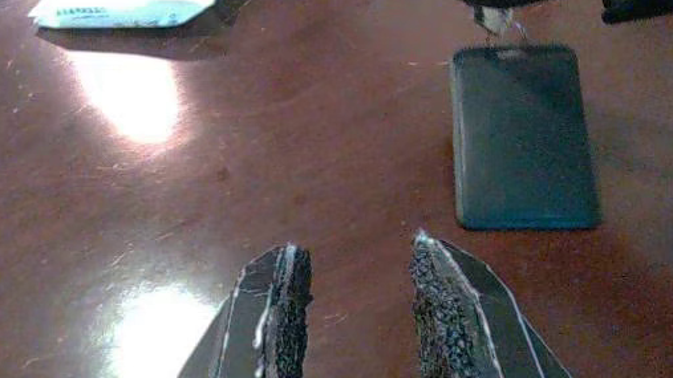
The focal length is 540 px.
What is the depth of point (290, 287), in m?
0.094
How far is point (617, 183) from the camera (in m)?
0.258
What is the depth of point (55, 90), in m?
0.389
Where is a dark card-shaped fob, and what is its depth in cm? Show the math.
Location: (523, 135)
Endpoints: (453, 140), (588, 134)
Size in the image = sqrt((588 - 453)^2 + (140 - 134)^2) = 135 px
True size ≈ 6.4 cm
Depth = focal length * true size / size in the image = 540 * 6.4 / 135 = 25.6 cm
